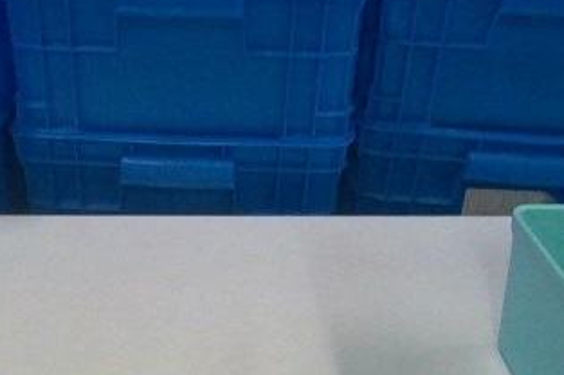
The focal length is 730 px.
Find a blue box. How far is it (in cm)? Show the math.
Location: (224, 42)
Edge pixels: (9, 12), (358, 16)
Size in the image = √((358 - 9)² + (16 - 12)²) = 349 px
True size ≈ 29.0 cm
Distance = focal length · true size / size in the image = 730 · 29.0 / 349 = 60.7 cm
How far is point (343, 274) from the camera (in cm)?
56.2
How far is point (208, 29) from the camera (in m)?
0.60
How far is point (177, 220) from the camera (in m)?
0.63
